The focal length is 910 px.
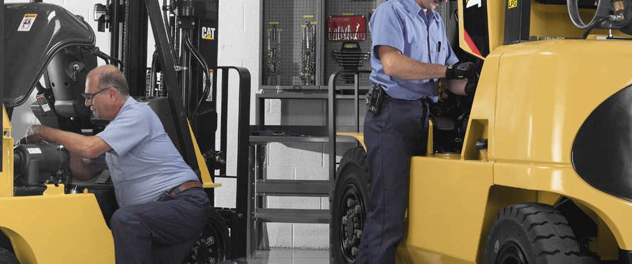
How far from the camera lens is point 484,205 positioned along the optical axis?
162 inches

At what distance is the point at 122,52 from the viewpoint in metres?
6.72

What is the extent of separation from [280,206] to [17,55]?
537cm

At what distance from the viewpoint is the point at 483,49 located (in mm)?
4435

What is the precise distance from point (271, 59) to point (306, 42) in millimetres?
413

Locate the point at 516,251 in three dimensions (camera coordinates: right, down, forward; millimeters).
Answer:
(826, 491, 3788)

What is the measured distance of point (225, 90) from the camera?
26.4 feet

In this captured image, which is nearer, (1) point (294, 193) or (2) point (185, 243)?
(2) point (185, 243)

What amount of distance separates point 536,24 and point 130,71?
11.1 feet

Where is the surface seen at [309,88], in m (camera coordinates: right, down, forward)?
(-0.07, -0.46, 9.57)

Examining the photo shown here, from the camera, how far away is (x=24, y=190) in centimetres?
471

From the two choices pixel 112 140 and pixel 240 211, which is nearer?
pixel 112 140

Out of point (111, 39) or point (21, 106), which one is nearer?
point (111, 39)

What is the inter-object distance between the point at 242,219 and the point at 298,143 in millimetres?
3101

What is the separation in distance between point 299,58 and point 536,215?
6325 millimetres

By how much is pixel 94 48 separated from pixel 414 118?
6.82 feet

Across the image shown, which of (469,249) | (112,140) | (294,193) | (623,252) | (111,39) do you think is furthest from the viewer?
(294,193)

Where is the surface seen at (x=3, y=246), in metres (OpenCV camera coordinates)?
(-1.61, 0.59, 4.66)

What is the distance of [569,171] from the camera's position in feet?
11.5

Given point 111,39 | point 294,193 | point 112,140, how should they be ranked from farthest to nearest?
point 294,193
point 111,39
point 112,140

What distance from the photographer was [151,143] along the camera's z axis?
5351mm

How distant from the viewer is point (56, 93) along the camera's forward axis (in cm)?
598

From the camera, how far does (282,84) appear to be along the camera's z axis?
9.78 m
